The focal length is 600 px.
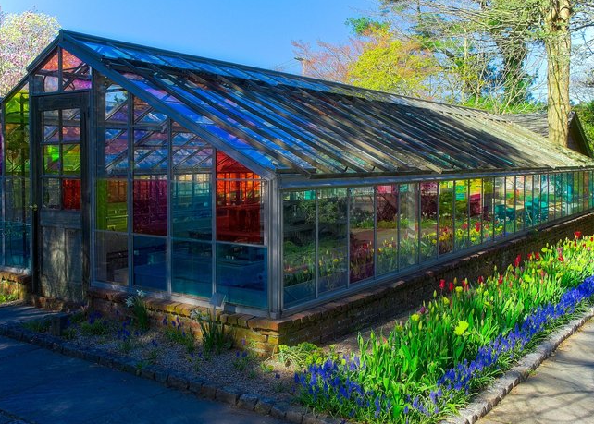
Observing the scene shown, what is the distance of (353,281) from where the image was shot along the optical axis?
26.7 feet

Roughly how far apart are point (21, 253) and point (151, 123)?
373 cm

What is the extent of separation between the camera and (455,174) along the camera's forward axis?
1057 centimetres

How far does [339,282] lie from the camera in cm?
781

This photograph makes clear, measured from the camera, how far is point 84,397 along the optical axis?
5.62 m

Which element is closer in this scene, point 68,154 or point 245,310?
point 245,310

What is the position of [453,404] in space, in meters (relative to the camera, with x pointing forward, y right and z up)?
(5.08, 1.31, -1.61)

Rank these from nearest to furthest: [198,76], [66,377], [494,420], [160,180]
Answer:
1. [494,420]
2. [66,377]
3. [160,180]
4. [198,76]

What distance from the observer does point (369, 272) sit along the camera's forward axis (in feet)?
27.9

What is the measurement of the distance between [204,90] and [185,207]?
2.12m

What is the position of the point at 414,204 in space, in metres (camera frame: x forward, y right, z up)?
(9.59, 1.84, 0.12)

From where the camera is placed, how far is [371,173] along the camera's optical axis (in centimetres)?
805

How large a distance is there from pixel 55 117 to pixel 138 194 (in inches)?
88.4

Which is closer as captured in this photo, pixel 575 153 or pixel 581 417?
pixel 581 417

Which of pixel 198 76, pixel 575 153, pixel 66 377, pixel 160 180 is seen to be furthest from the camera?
pixel 575 153

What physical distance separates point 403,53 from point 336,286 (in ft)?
72.6

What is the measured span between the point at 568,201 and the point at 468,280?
7850mm

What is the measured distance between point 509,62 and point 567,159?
4.19m

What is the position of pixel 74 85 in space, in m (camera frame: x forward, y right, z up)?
(8.70, -3.23, 1.84)

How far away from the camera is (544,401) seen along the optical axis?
5546 millimetres

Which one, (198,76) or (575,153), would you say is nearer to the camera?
(198,76)

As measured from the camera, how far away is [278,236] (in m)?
6.67

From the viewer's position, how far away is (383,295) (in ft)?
27.4
